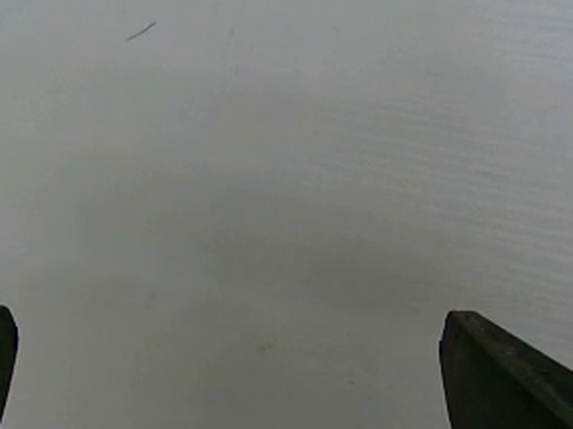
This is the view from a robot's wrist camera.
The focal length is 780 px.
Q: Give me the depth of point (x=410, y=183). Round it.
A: 29 cm.
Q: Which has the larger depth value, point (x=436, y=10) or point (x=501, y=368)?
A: Point (x=436, y=10).
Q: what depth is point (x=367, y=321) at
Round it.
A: 31 cm.
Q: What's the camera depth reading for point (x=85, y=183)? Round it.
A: 32 cm.
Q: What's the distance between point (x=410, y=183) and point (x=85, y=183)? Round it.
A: 13 cm.
